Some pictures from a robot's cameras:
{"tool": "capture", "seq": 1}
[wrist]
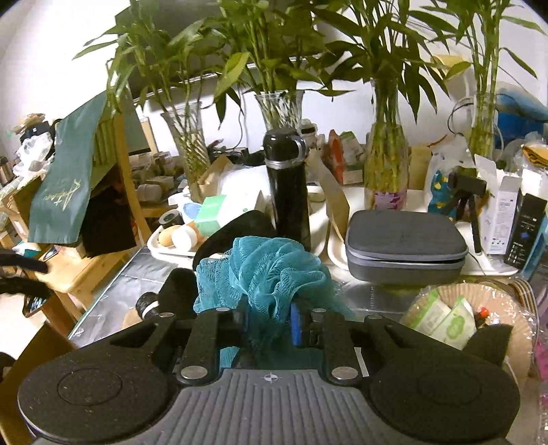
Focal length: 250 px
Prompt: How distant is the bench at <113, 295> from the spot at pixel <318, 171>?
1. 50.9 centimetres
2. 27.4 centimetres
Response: 1

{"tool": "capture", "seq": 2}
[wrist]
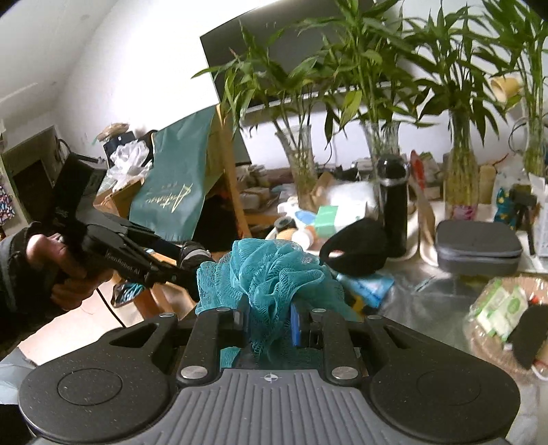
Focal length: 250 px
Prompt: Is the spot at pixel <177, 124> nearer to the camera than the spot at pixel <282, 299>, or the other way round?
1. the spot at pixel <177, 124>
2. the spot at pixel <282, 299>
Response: 2

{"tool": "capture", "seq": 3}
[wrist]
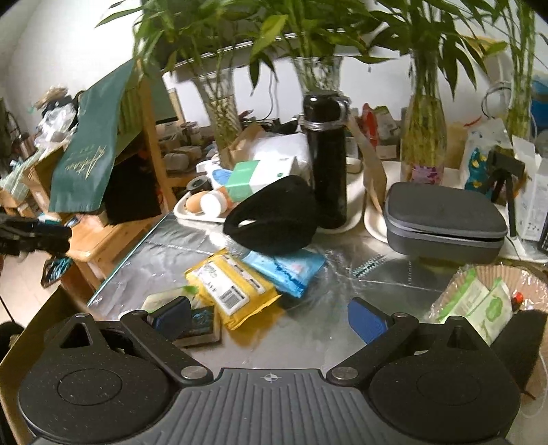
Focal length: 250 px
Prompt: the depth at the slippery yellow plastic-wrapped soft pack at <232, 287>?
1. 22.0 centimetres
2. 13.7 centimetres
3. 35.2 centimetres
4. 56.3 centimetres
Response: 3

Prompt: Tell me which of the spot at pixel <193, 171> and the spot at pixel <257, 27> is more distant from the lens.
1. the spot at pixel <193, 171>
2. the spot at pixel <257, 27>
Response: 1

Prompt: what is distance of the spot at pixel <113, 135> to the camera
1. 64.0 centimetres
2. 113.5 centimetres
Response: 1

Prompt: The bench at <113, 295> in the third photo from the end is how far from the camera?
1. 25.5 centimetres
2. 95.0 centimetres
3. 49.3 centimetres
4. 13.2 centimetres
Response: 3

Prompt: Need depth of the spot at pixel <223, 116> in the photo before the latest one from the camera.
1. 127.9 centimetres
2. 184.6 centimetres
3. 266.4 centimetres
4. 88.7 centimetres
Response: 4

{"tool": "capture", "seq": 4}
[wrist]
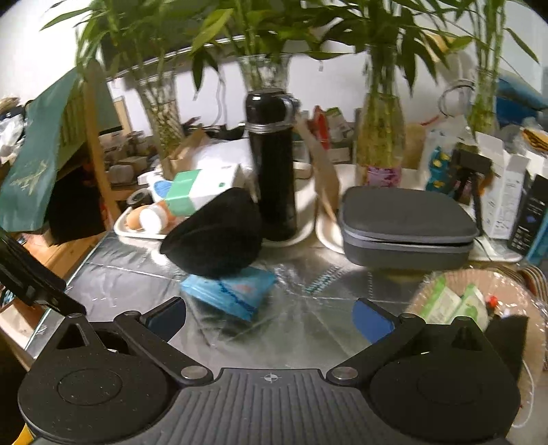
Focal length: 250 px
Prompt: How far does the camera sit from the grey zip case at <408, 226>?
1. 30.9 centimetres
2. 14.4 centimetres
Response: 1

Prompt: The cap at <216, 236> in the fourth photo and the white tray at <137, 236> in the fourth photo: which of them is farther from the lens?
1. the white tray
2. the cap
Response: 1

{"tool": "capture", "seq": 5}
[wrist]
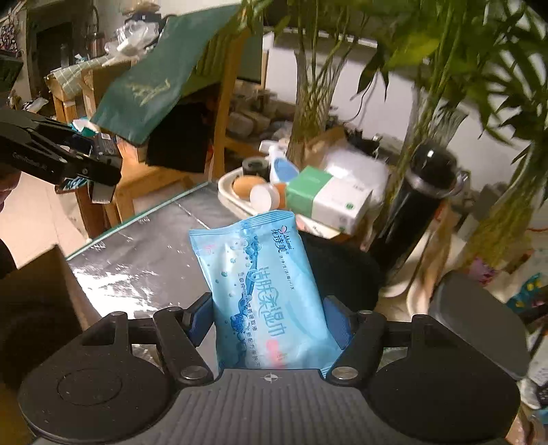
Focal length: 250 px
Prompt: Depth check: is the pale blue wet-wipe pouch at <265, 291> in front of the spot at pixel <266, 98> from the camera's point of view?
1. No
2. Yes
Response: 2

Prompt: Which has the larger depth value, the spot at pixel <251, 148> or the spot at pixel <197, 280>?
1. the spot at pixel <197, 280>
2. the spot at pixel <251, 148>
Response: 2

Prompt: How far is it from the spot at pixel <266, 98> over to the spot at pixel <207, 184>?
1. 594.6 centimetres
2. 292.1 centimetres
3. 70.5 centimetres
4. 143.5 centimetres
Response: 3

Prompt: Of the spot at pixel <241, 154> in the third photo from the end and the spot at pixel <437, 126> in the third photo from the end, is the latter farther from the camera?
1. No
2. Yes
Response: 1

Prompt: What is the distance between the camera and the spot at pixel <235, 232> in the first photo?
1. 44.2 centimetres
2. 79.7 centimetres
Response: 1

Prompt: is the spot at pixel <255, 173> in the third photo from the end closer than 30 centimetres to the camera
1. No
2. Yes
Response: 1

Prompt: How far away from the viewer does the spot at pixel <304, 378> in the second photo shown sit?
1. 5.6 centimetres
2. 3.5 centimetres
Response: 1

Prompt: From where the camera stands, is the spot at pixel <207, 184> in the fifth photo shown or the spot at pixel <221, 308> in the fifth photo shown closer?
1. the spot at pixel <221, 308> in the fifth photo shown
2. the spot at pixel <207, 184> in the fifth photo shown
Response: 1

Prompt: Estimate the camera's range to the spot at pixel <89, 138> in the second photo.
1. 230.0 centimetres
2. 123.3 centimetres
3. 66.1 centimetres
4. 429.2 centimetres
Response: 1

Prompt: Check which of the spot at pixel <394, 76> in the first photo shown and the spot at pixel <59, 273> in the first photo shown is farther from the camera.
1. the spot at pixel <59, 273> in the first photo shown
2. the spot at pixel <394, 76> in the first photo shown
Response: 1

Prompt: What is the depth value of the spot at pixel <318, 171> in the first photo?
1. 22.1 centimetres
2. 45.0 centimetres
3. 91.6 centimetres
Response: 2

